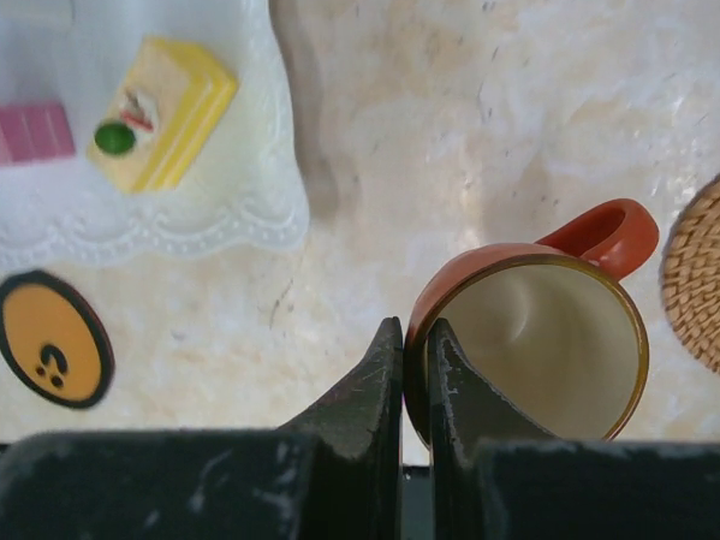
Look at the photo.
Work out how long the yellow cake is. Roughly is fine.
Approx. 7cm

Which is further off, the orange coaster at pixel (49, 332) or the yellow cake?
The orange coaster

